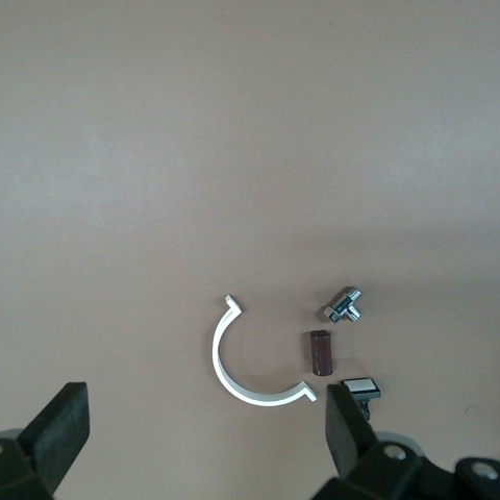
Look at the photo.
Input: Check: the dark cylinder near x=320, y=338 lies to the left of the end effector?
Output: No
Input: how much further forward from the fingertips to the dark cylinder near x=320, y=338
Output: Approximately 40.5 cm
Input: Gripper needs to go left or right to reach the small metal fitting near x=344, y=307?
Output: Right
Input: What forward distance along the tool axis separates the fingertips from the small metal fitting near x=344, y=307?
Output: Approximately 41.0 cm
